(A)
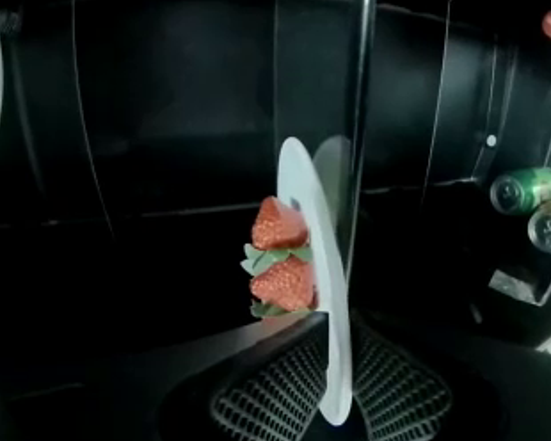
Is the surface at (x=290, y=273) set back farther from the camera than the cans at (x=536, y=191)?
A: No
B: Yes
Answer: A
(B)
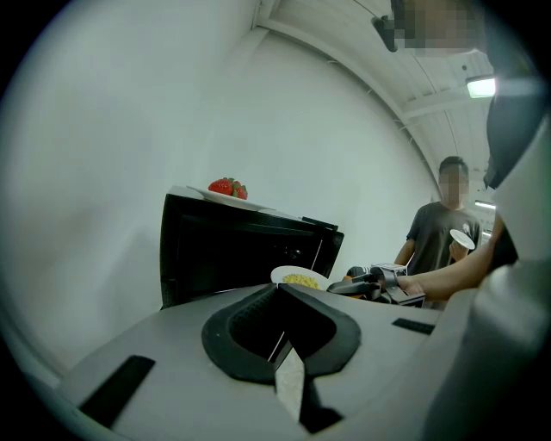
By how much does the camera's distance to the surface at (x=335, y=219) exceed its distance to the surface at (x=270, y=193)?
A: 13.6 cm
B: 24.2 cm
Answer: B
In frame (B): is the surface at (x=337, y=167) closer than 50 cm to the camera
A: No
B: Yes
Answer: A
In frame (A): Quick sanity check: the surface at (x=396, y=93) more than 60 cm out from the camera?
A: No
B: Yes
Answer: A
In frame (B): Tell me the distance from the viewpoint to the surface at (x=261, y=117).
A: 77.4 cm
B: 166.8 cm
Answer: A
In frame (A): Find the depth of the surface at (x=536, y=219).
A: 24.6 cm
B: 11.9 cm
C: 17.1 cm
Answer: A
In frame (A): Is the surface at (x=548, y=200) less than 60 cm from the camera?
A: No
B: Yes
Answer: B
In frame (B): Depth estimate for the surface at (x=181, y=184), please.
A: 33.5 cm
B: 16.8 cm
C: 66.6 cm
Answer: C
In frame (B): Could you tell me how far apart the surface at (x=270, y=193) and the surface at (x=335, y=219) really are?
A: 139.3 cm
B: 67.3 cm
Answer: B
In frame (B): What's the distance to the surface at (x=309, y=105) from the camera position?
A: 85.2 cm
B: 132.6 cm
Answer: A
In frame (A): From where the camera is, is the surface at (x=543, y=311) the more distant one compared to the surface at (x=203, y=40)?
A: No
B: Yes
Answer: A
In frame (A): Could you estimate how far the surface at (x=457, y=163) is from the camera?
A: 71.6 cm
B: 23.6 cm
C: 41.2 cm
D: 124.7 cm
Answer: C
